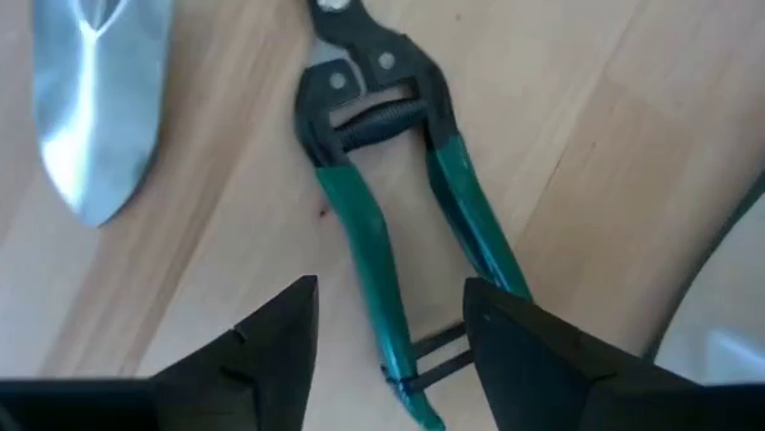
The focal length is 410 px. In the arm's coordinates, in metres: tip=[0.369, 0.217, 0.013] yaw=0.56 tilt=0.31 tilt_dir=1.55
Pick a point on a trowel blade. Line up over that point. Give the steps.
Trowel blade: at (94, 103)
Spot straight below the gripper: (387, 285)
Gap right in the image ≈ -0.077 m
Gap up in the image ≈ 0.048 m
Image right, in the arm's axes = (cos(yaw), sin(yaw)) = (cos(0.56), sin(0.56)) = (0.847, 0.531)
Image up, in the arm's axes = (-sin(yaw), cos(yaw)) = (-0.531, 0.847)
Move = gap right × image right + gap up × image up = -0.077 × (0.847, 0.531) + 0.048 × (-0.531, 0.847) = (-0.091, 0.000) m
New position = tip + move = (0.369, 0.217) + (-0.091, 0.000) = (0.278, 0.217) m
Length of the move = √((-0.091)² + 0.000²) = 0.091 m
Lined up before moving (within 0.02 m)? 0.091 ≥ 0.02, so no
